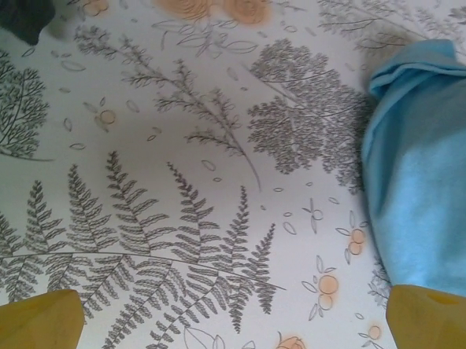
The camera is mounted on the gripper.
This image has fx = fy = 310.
If I want the jaws centered on the crumpled light blue t-shirt at x=423, y=181 vertically in the wrist view, how far up or down do I go? Report lengths in mm. A rough figure will do.
up 3 mm
How far is the crumpled light blue t-shirt at x=423, y=181 laterally from where the fingertips are? Report lengths in mm. A rough figure will do.
right 105 mm
Please estimate how far the crumpled light blue t-shirt at x=423, y=181 lies ahead of the gripper tips along its pointing axis. Report lengths in mm. A rough figure will do.
84 mm
